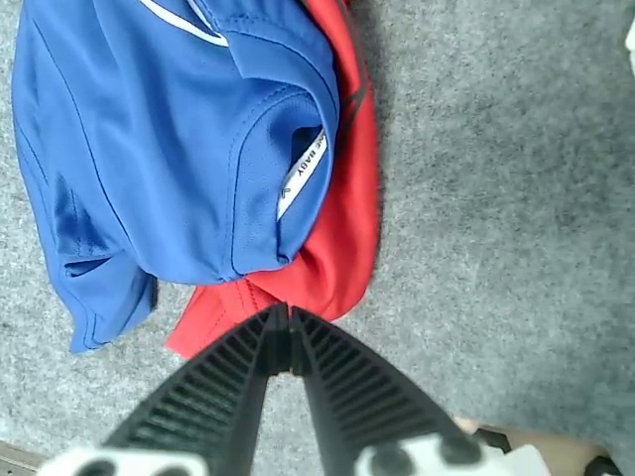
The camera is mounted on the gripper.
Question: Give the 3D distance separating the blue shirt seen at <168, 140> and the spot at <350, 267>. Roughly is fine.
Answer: I'd say 97 millimetres.

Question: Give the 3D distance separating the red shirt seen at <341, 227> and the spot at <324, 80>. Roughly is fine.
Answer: I'd say 66 millimetres.

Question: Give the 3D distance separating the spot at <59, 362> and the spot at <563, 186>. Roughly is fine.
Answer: I'd say 296 millimetres.

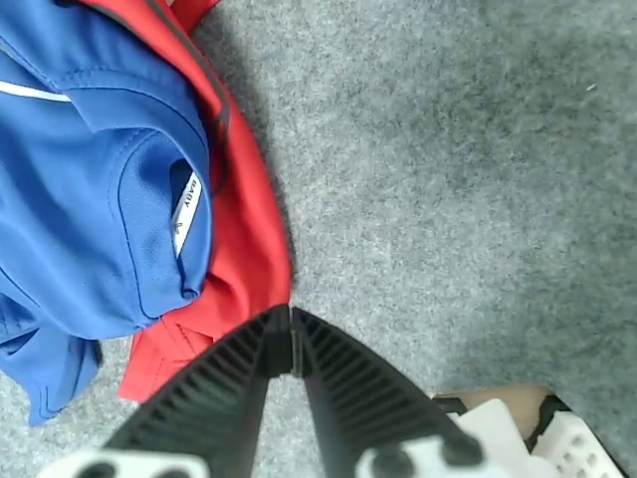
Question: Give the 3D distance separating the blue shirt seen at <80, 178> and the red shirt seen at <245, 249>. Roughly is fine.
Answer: I'd say 74 millimetres.

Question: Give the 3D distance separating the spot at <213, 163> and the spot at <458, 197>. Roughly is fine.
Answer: I'd say 115 millimetres.

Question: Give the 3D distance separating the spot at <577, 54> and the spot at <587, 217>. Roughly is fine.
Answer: I'd say 72 millimetres.

